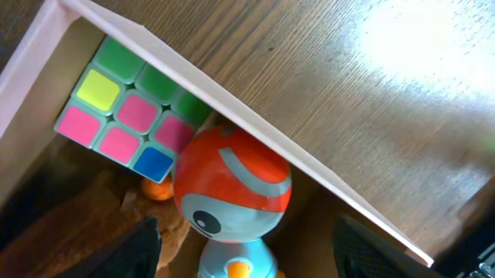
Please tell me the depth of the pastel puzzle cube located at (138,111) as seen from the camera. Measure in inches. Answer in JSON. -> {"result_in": 5}
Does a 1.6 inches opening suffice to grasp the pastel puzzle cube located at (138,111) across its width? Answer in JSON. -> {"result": true}
